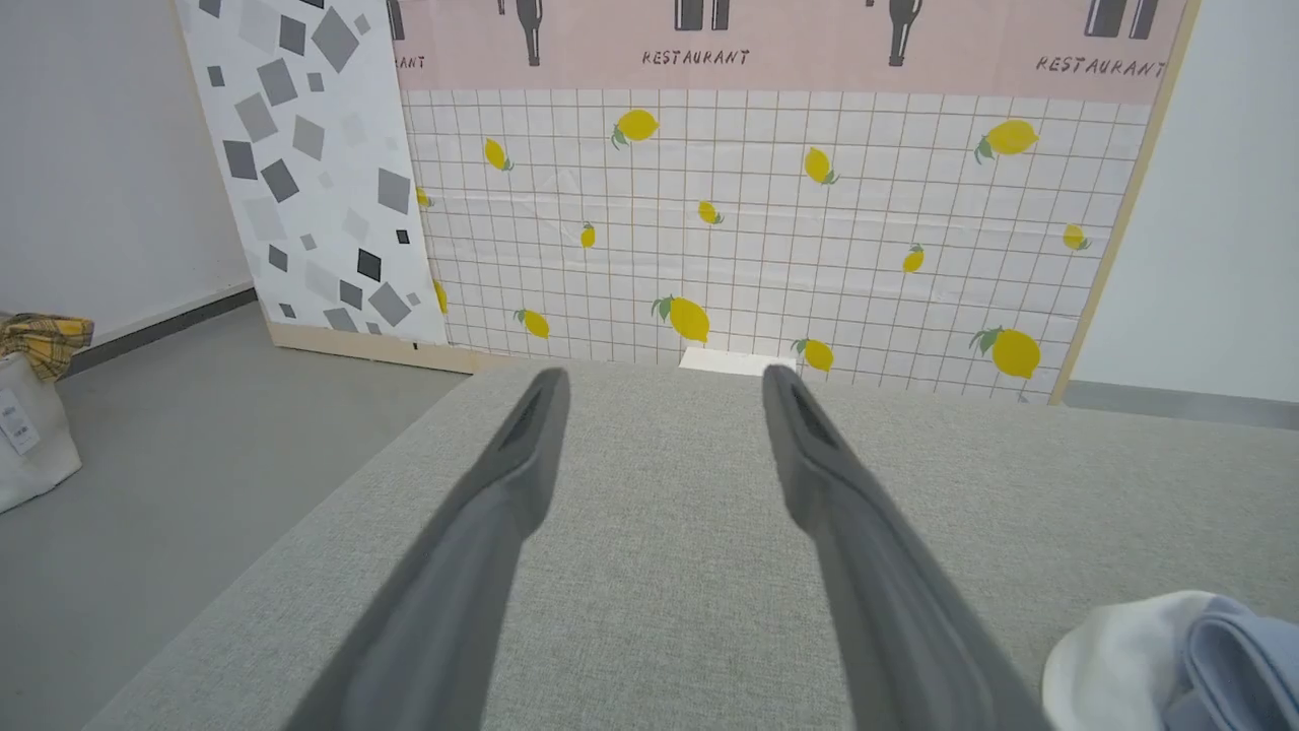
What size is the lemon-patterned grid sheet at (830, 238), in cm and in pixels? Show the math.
Physical size ≈ 123.9 cm
Edge pixels: (425, 216), (1102, 254)
Size in pixels = √((1102 - 425)² + (254 - 216)²) = 678 px
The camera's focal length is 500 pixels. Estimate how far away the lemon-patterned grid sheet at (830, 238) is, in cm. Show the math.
Distance from the camera = focal length × physical size / size in pixels = 500 × 123.9 / 678 = 91.4 cm
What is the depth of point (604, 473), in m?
0.332
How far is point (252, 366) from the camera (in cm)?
126.1
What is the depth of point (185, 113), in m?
1.329
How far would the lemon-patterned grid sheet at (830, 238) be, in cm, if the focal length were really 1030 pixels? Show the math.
Distance from the camera = focal length × physical size / size in pixels = 1030 × 123.9 / 678 = 188.2 cm
